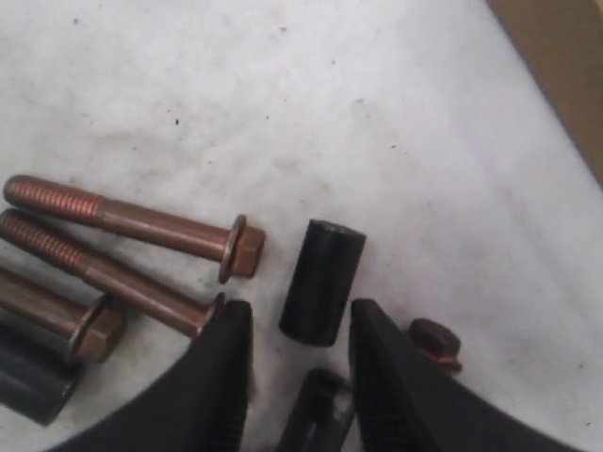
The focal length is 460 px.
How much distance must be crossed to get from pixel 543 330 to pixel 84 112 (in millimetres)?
161

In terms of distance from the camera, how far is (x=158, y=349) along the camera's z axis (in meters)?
0.14

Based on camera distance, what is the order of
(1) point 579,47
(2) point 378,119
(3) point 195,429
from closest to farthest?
(3) point 195,429
(1) point 579,47
(2) point 378,119

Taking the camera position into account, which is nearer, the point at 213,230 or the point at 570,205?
the point at 213,230

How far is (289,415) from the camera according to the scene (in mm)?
142

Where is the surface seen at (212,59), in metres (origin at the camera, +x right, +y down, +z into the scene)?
(-0.027, -0.044, 0.138)

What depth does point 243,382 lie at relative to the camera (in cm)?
10.2

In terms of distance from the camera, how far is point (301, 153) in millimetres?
143

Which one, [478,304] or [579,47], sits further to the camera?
[478,304]

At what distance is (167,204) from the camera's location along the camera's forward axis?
14.0cm

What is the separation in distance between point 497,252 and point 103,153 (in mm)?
127

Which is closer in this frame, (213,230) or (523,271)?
(213,230)

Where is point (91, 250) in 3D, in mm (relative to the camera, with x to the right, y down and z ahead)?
(-61, 13, 133)

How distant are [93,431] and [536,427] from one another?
149mm

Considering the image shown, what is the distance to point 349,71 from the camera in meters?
0.14

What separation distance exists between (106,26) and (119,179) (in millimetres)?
44

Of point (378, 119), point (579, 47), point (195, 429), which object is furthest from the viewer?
point (378, 119)

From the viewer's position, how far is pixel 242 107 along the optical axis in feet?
0.46

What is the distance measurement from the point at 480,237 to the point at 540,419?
0.07 metres

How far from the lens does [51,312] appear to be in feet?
0.42

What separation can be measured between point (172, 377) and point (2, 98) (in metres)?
0.10

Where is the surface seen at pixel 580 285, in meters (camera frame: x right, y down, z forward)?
(0.093, 0.027, 0.154)

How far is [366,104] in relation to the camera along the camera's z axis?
0.14m
